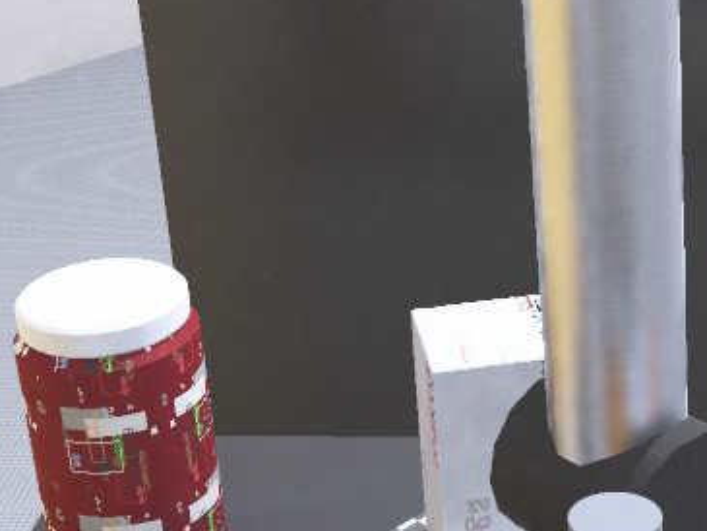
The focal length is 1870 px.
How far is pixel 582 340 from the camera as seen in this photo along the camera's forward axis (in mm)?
652

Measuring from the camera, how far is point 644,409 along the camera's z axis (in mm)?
660

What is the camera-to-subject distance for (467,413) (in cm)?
82.6

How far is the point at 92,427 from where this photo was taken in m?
0.851

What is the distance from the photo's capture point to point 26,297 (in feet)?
2.859

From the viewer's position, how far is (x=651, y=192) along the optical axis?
627 millimetres

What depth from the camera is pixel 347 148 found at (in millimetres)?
1211

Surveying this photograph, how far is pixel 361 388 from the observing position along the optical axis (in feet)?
4.214

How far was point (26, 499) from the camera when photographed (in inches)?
92.52
